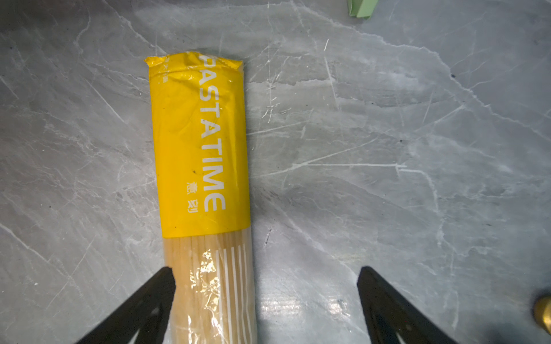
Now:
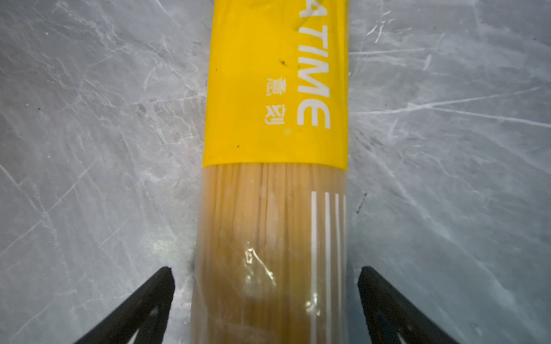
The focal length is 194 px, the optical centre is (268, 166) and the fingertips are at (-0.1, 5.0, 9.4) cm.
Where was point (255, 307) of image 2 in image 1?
[193, 317]
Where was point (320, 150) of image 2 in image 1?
[219, 225]
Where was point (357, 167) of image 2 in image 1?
[263, 213]
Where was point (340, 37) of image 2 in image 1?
[232, 141]
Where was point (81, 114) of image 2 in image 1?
[79, 205]
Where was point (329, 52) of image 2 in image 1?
[223, 156]
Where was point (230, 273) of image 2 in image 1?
[180, 300]
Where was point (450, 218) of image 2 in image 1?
[323, 237]
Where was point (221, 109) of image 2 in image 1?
[164, 202]
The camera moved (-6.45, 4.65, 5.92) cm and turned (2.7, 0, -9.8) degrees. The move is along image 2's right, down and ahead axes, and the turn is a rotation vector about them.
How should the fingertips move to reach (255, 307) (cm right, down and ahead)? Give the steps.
Match in image 1: (193, 317)
Lens distortion: small
Without the rotation = (193, 317) rotated by (-2.7, 0, 9.8) degrees = (164, 316)
Parallax in x = 164 - 255 = -91 px
Pixels from centre = 164 - 268 = -104 px
Depth = (focal length × move right - pixels from centre × move ahead) / parallax = (194 × (-6.45) - (-104) × 5.92) / (-91) = (-1251.3 - (-615.68)) / (-91) = -635.62 / (-91) = 7.0 cm
Right of the camera ≈ -0.5 cm
Down from the camera ≈ 4.8 cm
From the fingertips = (right, down, depth) - fingertips = (-0.5, 4.8, 7.0) - (-0.1, 5.0, 9.4) = (-0.4, -0.2, -2.4) cm
Between the fingers? maybe
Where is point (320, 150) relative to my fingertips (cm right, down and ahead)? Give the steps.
Match in image 1: (219, 225)
Lens distortion: small
Without the rotation = (219, 225) rotated by (-2.7, 0, 9.8) degrees = (208, 226)
Parallax in x = 208 - 320 = -112 px
Pixels from centre = 208 - 268 = -60 px
Depth = (focal length × move right - pixels from centre × move ahead) / parallax = (194 × (-6.45) - (-60) × 5.92) / (-112) = (-1251.3 - (-355.2)) / (-112) = -896.1 / (-112) = 8.0 cm
Right of the camera = (x - centre x) × depth / focal length = (320 - 268) × 8.0 / 194 = 2.1 cm
Down from the camera = (y - centre y) × depth / focal length = (150 - 166) × 8.0 / 194 = -0.7 cm
From the fingertips = (right, down, depth) - fingertips = (2.1, -0.7, 8.0) - (-0.1, 5.0, 9.4) = (2.2, -5.7, -1.4) cm
Between the fingers? no
